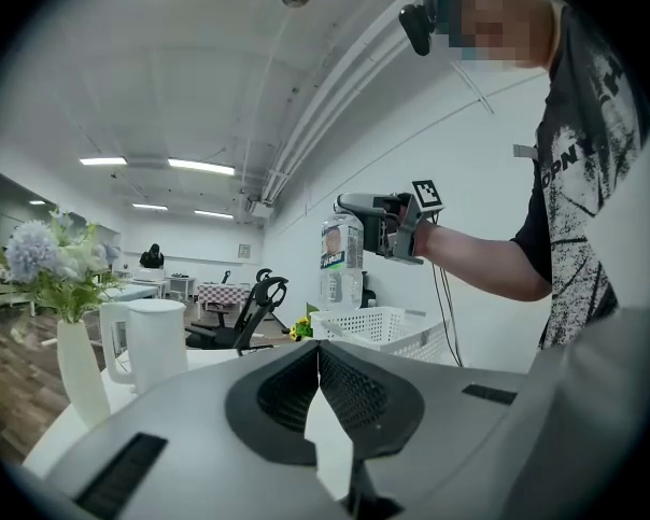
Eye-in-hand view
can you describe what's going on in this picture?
a person in a dark patterned t-shirt is using a hand-held gripper to hold a clear bottle near a white basket, in a big white room with tables and chairs.
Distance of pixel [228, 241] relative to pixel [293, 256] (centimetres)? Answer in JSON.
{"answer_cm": 393}
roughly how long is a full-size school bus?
around 12 metres, or 40 feet
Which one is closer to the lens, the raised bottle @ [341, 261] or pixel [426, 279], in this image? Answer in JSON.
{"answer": "raised bottle @ [341, 261]"}
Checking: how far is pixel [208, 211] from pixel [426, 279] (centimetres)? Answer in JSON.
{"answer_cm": 583}
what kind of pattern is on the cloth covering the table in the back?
a red and white check
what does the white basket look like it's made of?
it looks like it's made of plastic.
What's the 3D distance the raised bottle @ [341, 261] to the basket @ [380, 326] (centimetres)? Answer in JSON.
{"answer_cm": 47}
